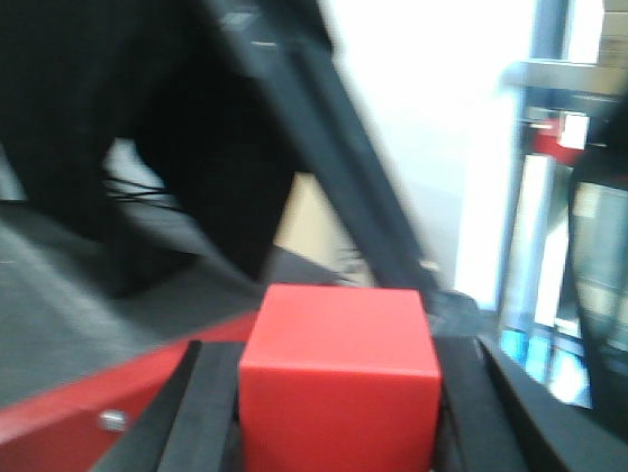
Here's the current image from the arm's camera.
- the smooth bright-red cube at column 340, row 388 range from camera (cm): 8.8
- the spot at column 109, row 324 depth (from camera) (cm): 58.3
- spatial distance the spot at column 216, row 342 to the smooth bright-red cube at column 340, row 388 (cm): 2.7
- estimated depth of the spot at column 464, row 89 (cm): 114.9
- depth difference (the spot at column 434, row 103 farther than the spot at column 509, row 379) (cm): 111.1
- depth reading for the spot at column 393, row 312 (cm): 10.4
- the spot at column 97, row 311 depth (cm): 60.3
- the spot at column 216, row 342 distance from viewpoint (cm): 10.2
